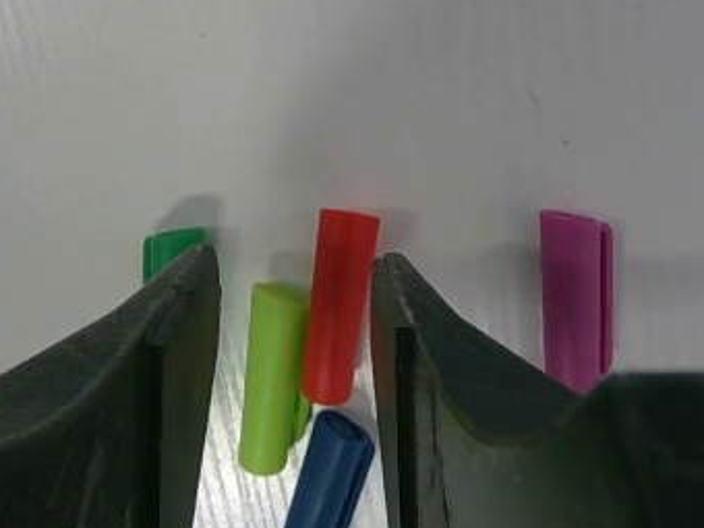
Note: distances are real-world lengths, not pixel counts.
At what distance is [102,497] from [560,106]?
117mm

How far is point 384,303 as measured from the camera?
0.132m

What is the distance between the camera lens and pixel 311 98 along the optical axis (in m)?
0.168

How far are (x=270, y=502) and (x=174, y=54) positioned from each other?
104 millimetres

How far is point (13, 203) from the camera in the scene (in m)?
0.183

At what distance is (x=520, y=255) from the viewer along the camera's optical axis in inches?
6.74

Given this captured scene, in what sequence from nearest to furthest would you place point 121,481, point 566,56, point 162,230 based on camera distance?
point 121,481, point 566,56, point 162,230

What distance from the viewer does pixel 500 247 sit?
17.1 centimetres

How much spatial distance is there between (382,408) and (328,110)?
0.061 metres

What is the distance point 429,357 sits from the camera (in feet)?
0.306

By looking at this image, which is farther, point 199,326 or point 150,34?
point 150,34

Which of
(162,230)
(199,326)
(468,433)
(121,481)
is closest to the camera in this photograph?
(468,433)

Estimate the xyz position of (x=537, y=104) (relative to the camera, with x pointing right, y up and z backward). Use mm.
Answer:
(37, 32, -163)

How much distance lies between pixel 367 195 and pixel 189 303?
2.28 inches

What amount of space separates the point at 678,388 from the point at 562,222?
0.129 m

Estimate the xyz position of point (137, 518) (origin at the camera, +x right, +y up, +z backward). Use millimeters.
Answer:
(-25, -29, -97)

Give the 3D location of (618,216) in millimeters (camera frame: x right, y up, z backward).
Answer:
(54, 10, -167)

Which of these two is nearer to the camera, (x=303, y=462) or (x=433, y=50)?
(x=433, y=50)

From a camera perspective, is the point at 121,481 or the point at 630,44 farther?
the point at 630,44

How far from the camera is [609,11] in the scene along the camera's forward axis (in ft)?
0.512

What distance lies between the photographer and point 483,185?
16.8 cm

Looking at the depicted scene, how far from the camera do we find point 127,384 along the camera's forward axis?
0.297 feet

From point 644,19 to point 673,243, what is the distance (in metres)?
0.045
